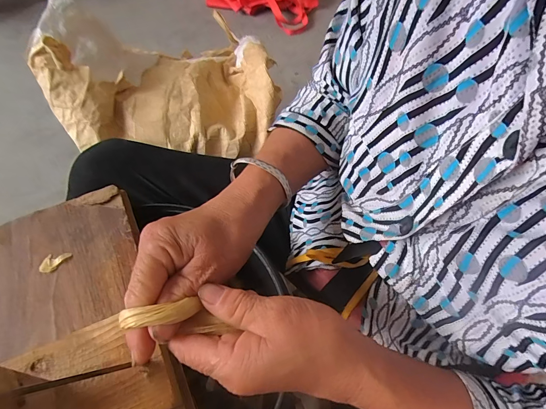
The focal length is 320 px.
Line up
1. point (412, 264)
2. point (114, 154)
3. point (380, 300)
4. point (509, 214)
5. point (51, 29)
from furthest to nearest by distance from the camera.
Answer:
point (51, 29)
point (114, 154)
point (380, 300)
point (412, 264)
point (509, 214)

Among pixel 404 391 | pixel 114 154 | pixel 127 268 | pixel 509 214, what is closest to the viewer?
pixel 509 214

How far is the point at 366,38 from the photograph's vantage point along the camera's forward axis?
232mm

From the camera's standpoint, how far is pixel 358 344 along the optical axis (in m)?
0.199

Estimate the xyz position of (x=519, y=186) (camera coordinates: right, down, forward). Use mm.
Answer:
(123, -9, 159)

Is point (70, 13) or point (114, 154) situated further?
point (70, 13)

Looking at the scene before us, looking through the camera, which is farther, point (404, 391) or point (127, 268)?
point (127, 268)

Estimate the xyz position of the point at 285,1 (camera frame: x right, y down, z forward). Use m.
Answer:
(0.050, -0.827, 1.304)

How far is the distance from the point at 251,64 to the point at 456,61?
0.467 meters

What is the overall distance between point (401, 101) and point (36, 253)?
0.375 meters

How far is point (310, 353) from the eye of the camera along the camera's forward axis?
0.619 ft

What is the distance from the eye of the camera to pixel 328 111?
318 mm

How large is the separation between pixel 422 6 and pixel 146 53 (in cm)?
72.8

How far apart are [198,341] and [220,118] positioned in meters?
0.480

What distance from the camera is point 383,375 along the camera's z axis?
0.641ft

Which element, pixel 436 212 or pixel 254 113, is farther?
pixel 254 113

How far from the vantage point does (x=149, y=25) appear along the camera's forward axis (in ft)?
4.116

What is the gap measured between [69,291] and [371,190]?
30.4 centimetres

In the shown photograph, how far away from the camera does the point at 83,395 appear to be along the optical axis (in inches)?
10.00

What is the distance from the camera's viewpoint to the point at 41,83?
0.540 meters

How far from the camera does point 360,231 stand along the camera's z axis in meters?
0.266

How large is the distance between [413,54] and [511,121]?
2.64 inches

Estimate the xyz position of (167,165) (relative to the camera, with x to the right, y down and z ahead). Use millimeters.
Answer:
(-148, -55, 450)
